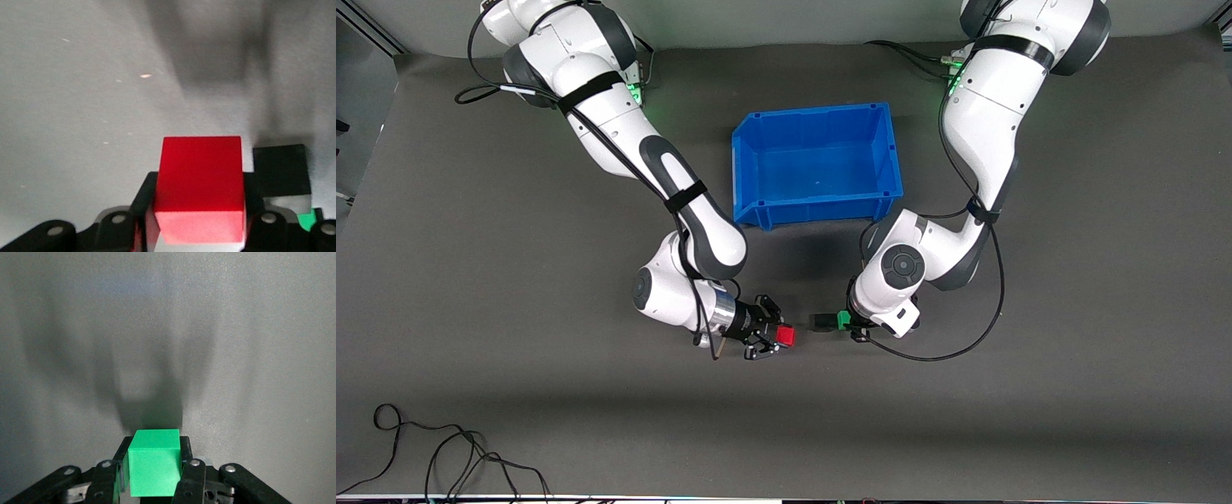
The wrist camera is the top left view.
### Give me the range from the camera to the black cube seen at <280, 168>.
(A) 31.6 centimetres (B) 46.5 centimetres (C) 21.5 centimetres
C

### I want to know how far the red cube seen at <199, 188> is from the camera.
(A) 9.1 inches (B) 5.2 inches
B

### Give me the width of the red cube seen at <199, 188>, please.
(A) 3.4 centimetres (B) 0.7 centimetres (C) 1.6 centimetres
A

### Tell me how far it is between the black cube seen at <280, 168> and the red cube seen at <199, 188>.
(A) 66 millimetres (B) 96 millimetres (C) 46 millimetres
B

